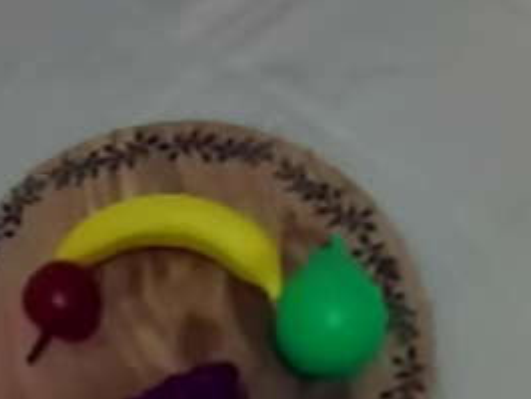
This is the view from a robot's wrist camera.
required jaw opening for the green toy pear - 65 millimeters.
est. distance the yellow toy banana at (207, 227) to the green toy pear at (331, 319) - 98 millimeters.
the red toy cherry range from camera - 416 millimeters.
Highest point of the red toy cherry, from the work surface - 44 millimeters.
